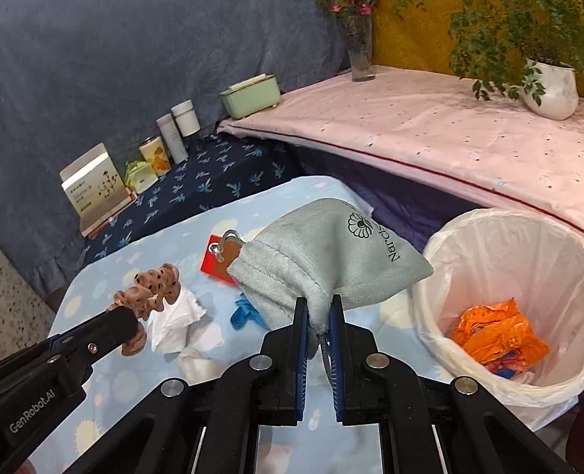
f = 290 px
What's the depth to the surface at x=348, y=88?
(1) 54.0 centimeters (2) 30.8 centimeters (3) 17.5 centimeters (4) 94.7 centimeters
(4)

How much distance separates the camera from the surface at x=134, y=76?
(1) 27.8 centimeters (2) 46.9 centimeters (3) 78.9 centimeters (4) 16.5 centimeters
(3)

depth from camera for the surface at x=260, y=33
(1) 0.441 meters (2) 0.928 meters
(2)

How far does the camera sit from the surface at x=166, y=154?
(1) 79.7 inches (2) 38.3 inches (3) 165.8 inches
(2)

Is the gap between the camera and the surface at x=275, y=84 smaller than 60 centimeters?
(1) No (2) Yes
(1)

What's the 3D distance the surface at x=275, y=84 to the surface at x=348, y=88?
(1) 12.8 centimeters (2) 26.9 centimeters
(2)

